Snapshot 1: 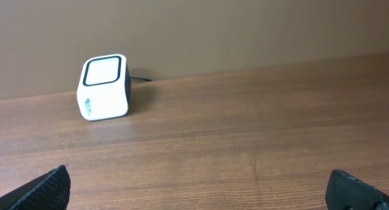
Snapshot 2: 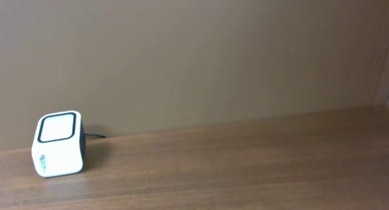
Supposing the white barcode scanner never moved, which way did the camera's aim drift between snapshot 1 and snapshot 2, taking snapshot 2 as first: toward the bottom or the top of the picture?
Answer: the bottom
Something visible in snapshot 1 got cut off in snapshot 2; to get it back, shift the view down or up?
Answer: down
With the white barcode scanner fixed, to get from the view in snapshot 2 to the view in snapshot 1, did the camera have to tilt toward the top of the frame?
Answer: no
